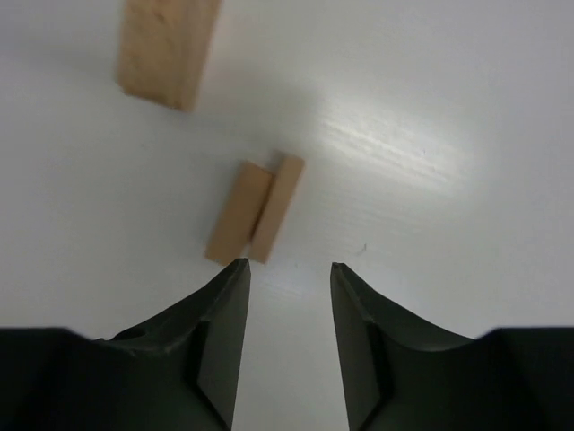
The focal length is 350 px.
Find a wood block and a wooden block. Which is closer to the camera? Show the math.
Wood block: at (283, 188), depth: about 23.2 cm
Wooden block: at (166, 33), depth: about 17.1 cm
Compare the depths: 17.1 < 23.2
Answer: wooden block
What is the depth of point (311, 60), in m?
0.229
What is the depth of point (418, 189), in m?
0.250
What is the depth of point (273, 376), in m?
0.294
